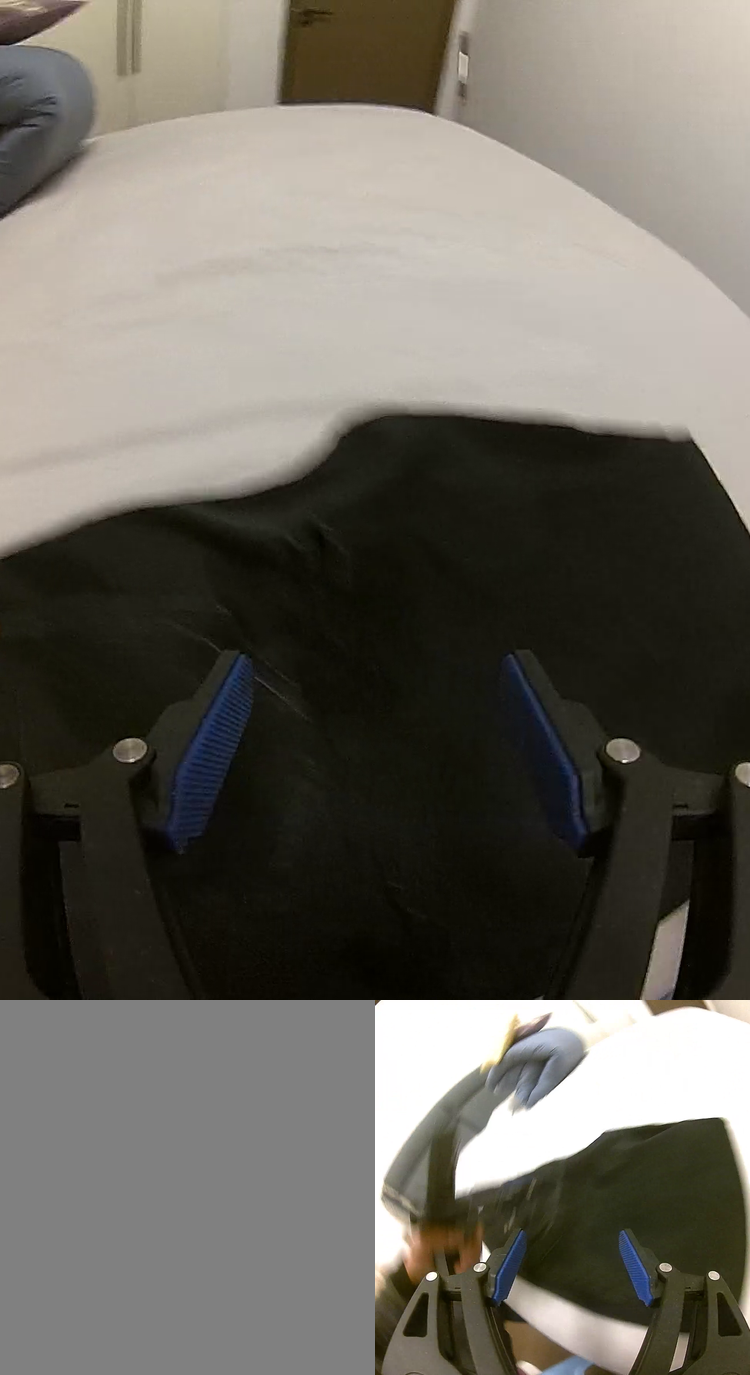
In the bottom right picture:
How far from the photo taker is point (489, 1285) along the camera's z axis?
0.217 feet

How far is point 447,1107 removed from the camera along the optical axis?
160.8 centimetres

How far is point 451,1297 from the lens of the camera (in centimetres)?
6.0

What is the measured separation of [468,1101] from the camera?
5.747 ft

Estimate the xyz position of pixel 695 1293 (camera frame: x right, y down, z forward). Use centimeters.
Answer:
(5.8, 4.7, 5.3)

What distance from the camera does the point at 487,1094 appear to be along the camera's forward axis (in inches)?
73.60

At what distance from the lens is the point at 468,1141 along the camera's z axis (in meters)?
1.803

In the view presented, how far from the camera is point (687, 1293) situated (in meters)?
0.054

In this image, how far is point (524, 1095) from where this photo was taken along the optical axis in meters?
1.071

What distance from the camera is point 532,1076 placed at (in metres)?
1.000
